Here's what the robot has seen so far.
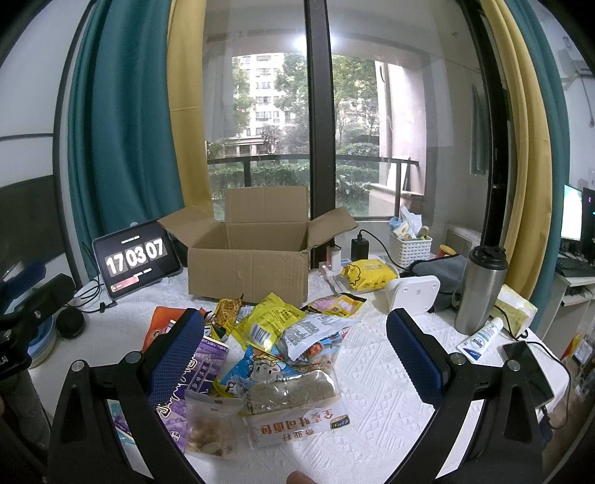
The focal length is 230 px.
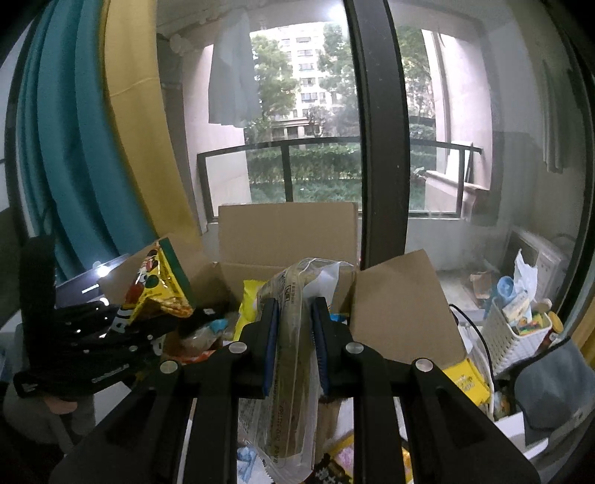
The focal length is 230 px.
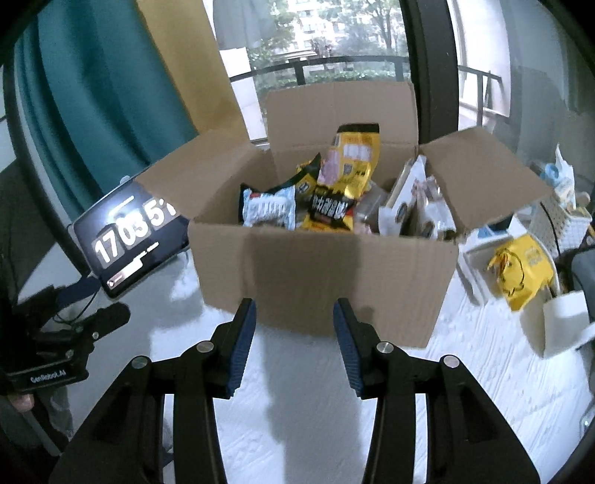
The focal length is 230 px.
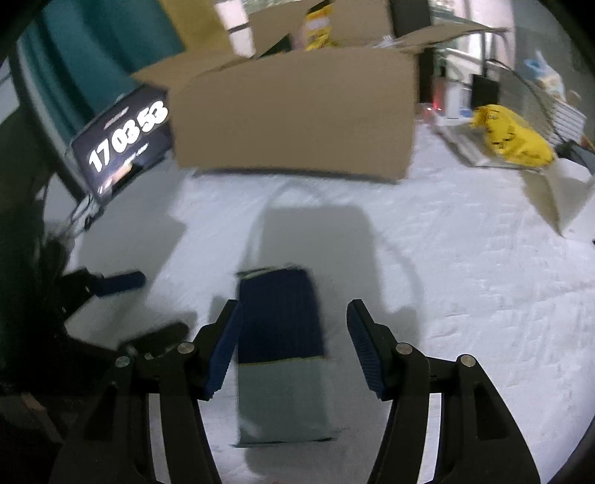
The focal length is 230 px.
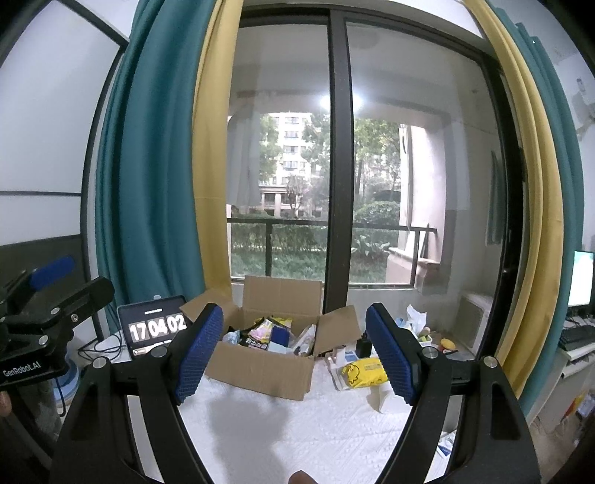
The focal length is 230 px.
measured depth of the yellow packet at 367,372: 48.8 cm
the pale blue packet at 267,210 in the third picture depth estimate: 25.6 cm
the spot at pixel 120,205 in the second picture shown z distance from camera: 32.3 cm
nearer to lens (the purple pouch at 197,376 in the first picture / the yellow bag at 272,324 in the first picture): the purple pouch
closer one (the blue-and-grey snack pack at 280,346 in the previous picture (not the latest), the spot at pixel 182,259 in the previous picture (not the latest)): the blue-and-grey snack pack at 280,346 in the previous picture (not the latest)
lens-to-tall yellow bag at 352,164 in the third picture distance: 23.8 cm
